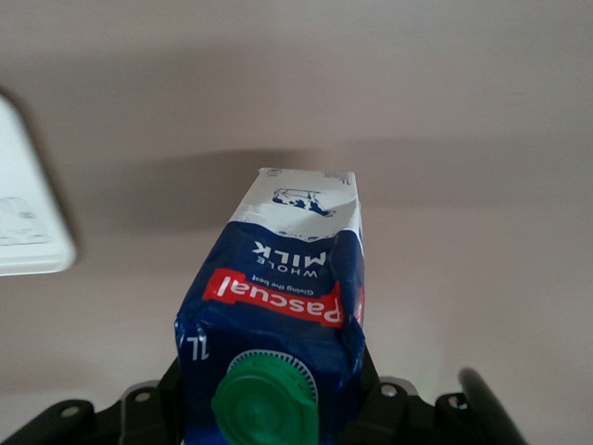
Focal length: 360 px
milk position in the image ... (283, 314)
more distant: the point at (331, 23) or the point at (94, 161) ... The point at (94, 161)
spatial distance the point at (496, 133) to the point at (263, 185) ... 11.1 inches
